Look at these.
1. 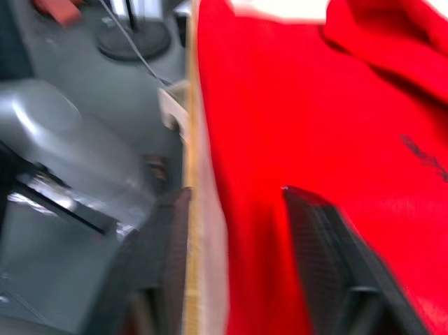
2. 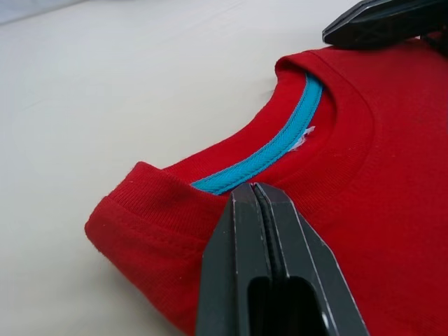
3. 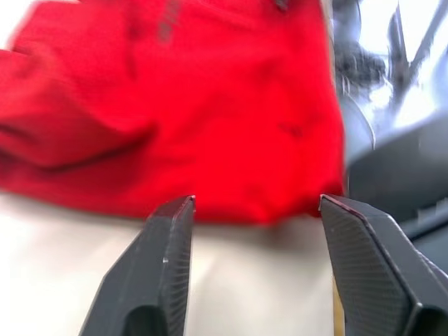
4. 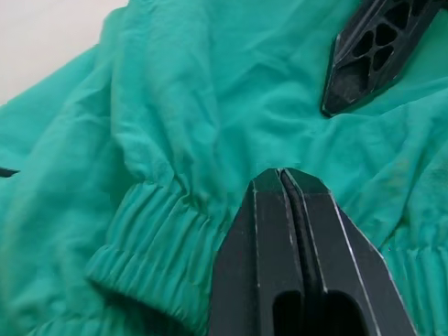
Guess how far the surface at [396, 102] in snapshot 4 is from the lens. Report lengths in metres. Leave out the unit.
0.125
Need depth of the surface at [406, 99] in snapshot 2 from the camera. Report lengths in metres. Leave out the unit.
0.138
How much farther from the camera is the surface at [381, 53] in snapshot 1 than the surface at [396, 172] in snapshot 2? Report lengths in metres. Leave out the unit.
0.057
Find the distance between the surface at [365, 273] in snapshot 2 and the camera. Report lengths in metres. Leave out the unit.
0.082
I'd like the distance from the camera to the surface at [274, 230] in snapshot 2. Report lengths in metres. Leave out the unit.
0.067
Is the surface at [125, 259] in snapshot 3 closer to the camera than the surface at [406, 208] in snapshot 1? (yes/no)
yes
